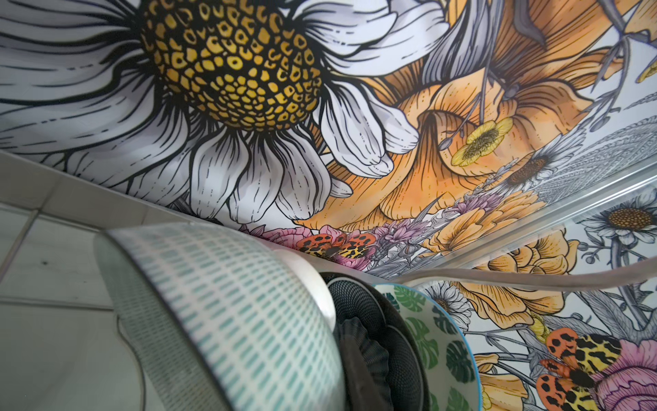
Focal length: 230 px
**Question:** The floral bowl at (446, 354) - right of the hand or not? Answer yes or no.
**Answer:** yes

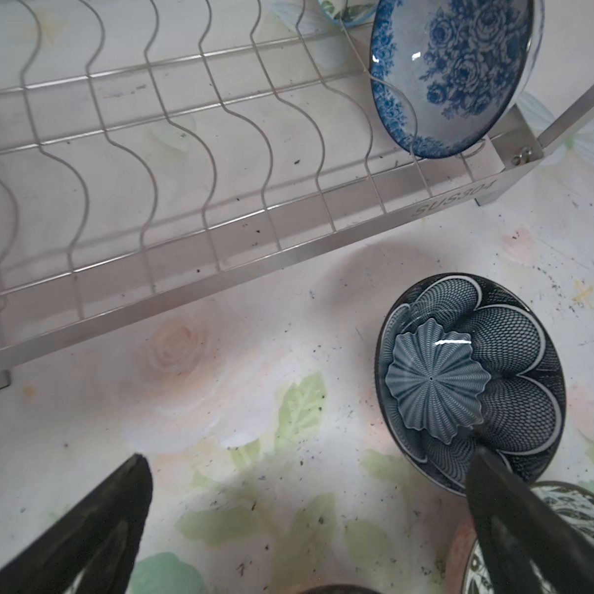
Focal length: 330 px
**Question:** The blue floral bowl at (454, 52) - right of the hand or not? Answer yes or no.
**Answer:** yes

